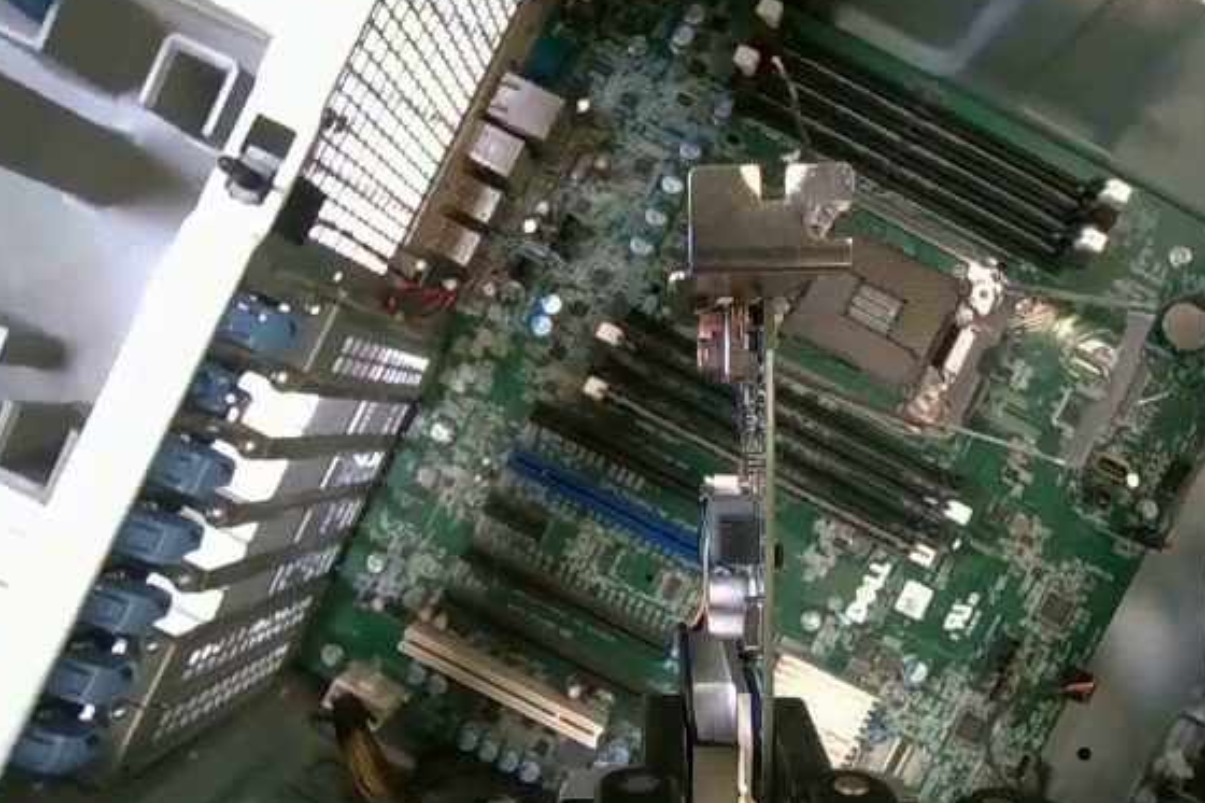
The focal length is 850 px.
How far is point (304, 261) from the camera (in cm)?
23.2
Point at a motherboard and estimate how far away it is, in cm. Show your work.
Pixel: (967, 528)
Edge pixels: (449, 299), (1115, 606)
Size in the image = √((1115 - 449)² + (606 - 299)²) = 733 px
Real size ≈ 28.8 cm
Distance = focal length · real size / size in the image = 850 · 28.8 / 733 = 33.4 cm
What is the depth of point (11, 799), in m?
0.212
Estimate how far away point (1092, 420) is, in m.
0.280
